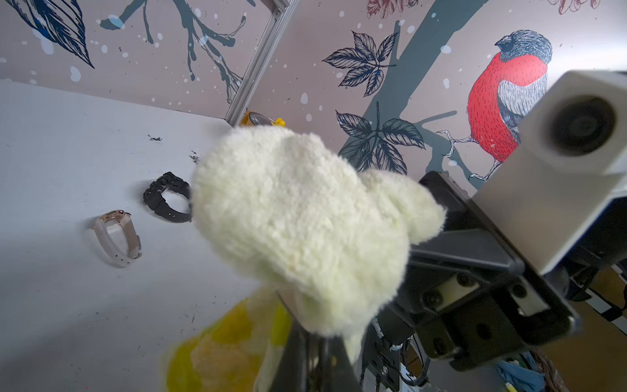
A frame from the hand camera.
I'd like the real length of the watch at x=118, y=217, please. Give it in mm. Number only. 65
